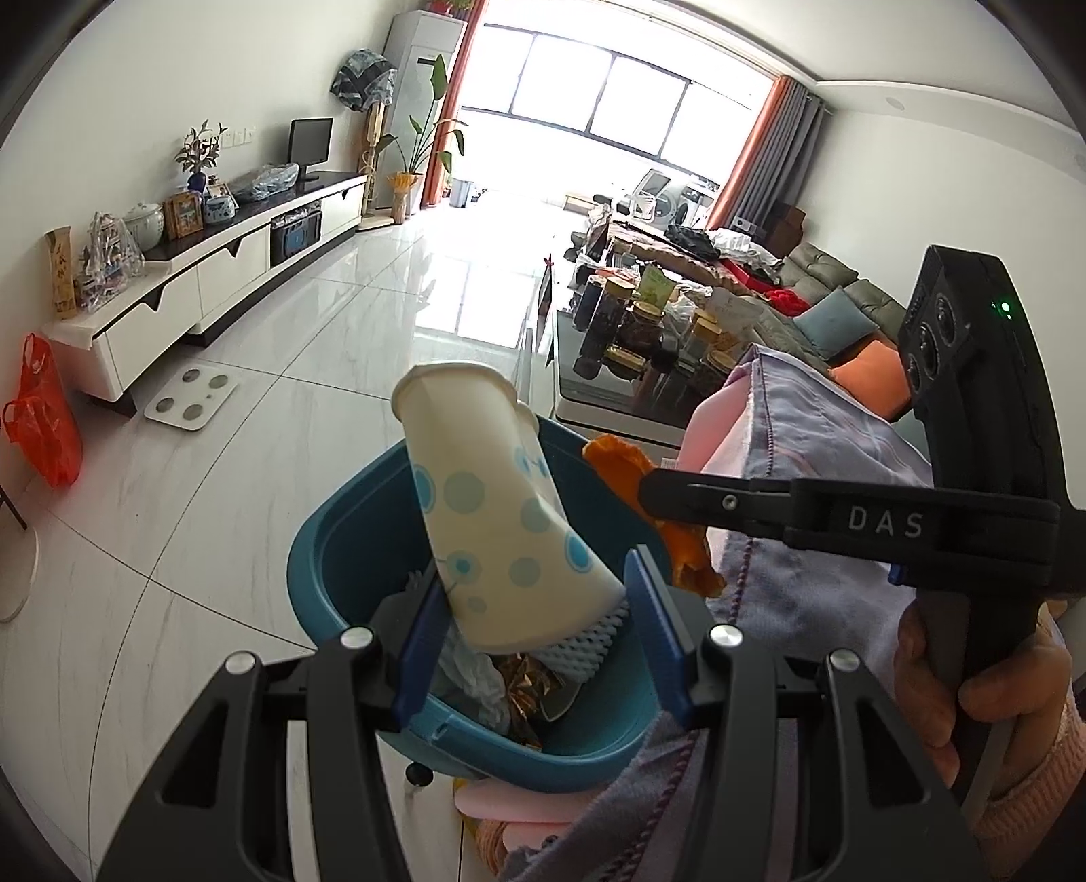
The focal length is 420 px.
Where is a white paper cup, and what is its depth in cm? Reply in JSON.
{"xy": [489, 503], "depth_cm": 10.3}
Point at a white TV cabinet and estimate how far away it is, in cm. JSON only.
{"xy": [204, 285], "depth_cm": 102.4}
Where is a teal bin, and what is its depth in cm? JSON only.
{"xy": [340, 550], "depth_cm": 19.5}
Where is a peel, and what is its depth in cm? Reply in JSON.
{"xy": [625, 469], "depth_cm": 16.4}
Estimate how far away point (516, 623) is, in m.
0.102
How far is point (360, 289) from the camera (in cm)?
172.0
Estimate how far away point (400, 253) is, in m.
2.145
